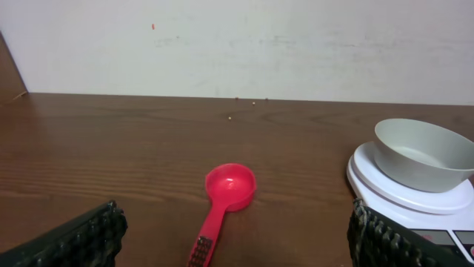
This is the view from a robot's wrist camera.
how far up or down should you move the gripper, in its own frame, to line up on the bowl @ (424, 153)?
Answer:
Down by 10.7 cm.
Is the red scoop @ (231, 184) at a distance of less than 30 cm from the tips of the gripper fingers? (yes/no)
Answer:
Yes.
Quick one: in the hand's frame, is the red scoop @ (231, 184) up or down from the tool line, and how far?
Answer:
Down by 13.3 cm.
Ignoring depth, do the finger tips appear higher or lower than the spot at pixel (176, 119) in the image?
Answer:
Lower.
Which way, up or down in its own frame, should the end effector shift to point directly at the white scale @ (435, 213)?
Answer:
Down.
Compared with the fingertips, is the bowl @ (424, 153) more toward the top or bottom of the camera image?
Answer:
Top.
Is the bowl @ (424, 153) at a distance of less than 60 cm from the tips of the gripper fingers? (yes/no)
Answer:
Yes.
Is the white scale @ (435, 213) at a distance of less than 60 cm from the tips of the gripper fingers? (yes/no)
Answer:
Yes.
